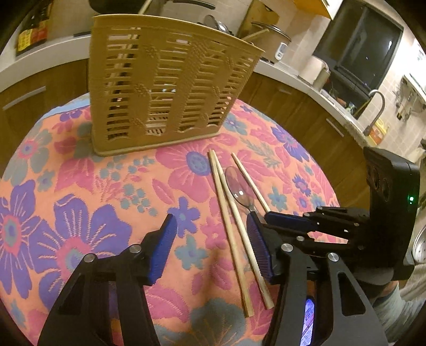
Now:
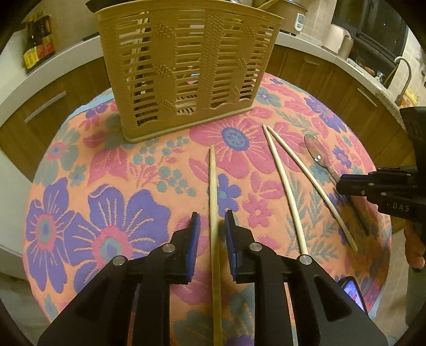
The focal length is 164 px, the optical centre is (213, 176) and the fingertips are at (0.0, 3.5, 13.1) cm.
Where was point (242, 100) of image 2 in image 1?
[209, 126]
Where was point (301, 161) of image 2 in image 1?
[258, 189]
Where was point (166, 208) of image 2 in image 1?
[128, 225]
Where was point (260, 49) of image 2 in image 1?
[235, 79]
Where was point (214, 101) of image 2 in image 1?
[182, 125]
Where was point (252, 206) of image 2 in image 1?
[210, 229]
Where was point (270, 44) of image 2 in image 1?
[246, 75]
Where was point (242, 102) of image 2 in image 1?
[210, 128]
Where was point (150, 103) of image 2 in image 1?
[123, 120]
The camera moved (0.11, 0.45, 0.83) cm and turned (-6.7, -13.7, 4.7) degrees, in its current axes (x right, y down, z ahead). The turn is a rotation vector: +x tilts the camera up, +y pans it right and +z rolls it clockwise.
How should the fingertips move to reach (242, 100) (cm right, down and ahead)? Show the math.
Match in image 1: (209, 126)
Lens distortion: small
Without the rotation = (209, 126) rotated by (6.7, 13.7, -4.7) degrees = (244, 102)
Shift in x = 244 - 242 = 2 px, too small to triangulate
Depth by eye: about 20.1 cm
Right of the camera: about 3.9 cm
Down from the camera: about -10.2 cm
From the fingertips = (right, down, depth) - fingertips = (3.9, -10.2, 20.1) - (0.0, 3.5, 13.1) = (3.9, -13.7, 7.0) cm
If I closed now, would that point be between the fingertips? no
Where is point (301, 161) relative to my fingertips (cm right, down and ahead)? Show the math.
Match in image 1: (258, 189)
Lens distortion: too large to triangulate
Depth by eye: about 17.7 cm
Right of the camera: about 10.7 cm
Down from the camera: about -1.8 cm
From the fingertips = (right, down, depth) - fingertips = (10.7, -1.8, 17.7) - (0.0, 3.5, 13.1) = (10.7, -5.3, 4.6) cm
If I closed now, would that point be between the fingertips? no
